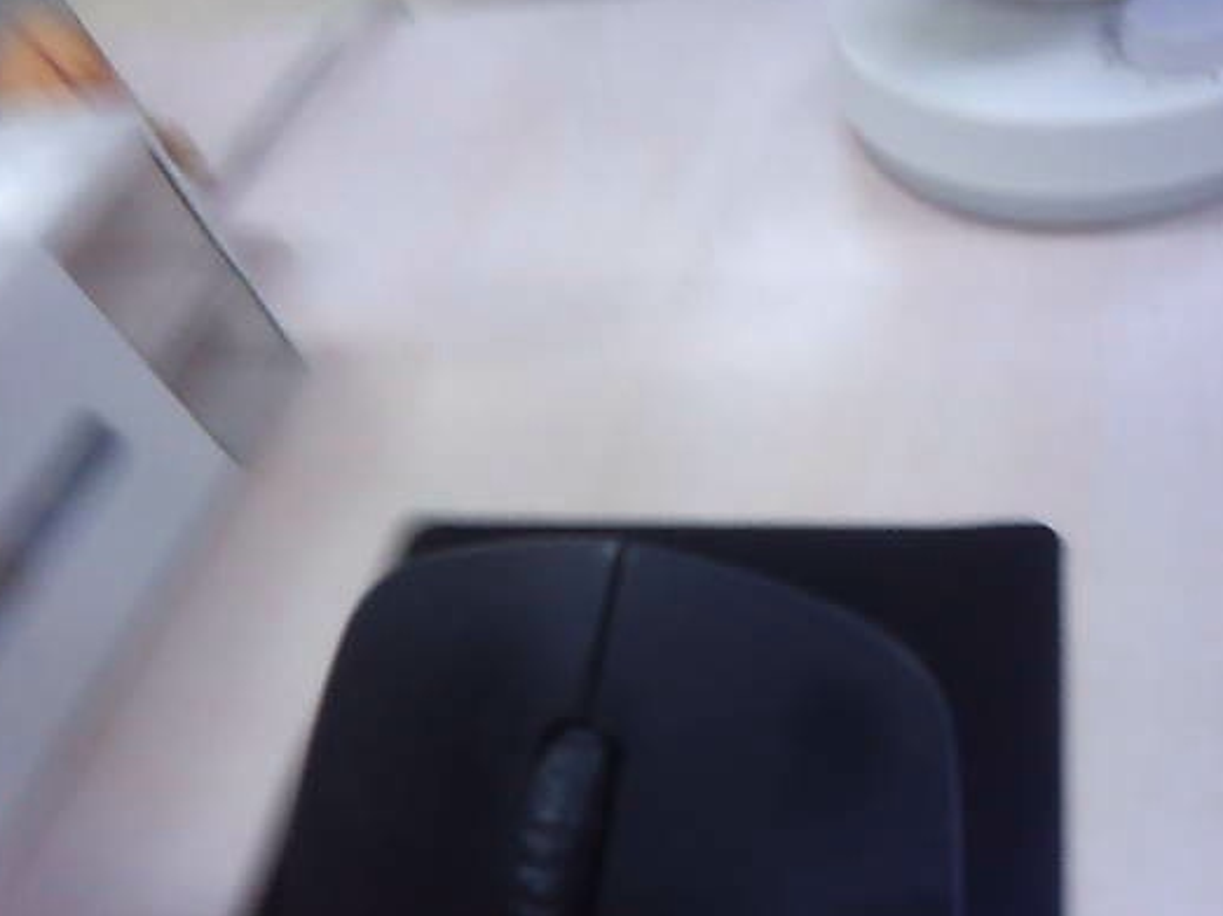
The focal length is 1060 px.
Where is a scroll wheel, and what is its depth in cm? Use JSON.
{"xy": [561, 830], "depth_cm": 7.3}
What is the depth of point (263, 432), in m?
0.414
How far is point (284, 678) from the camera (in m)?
0.341
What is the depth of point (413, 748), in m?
0.082
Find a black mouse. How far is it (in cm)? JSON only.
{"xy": [622, 853], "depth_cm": 7.4}
